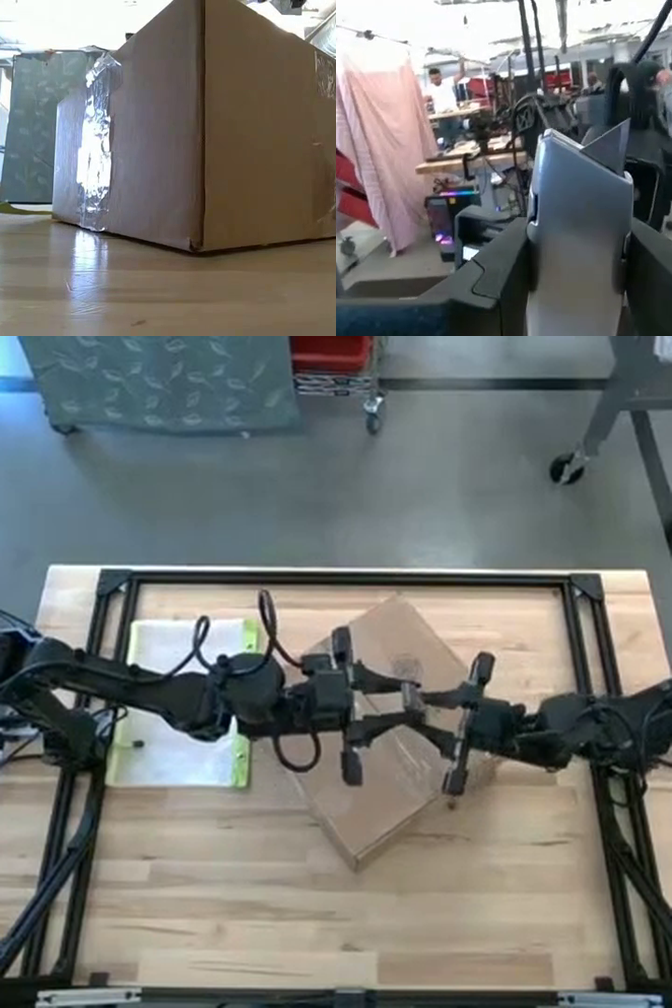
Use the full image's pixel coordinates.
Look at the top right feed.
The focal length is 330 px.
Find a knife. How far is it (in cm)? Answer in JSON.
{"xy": [578, 238], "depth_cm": 9.1}
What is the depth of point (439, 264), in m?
2.471
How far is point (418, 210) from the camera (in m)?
3.015
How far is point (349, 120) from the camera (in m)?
2.369
